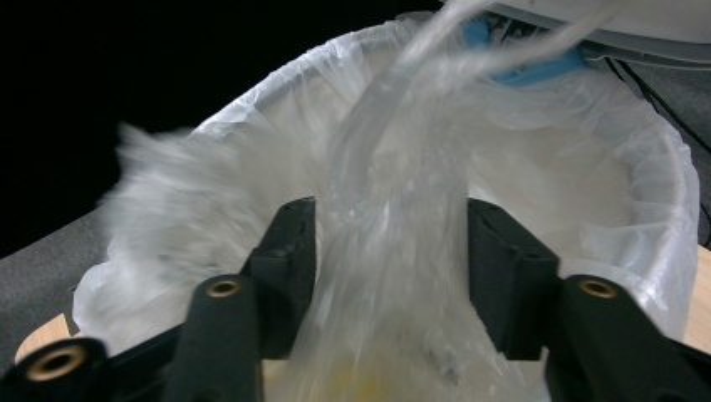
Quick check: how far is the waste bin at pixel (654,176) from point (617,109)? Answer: 3.4 centimeters
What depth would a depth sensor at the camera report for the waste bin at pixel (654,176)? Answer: 13.4 centimeters
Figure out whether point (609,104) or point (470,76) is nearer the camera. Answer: point (609,104)
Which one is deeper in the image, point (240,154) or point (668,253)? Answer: point (240,154)
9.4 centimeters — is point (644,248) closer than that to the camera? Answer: no
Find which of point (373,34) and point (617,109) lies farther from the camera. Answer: point (373,34)
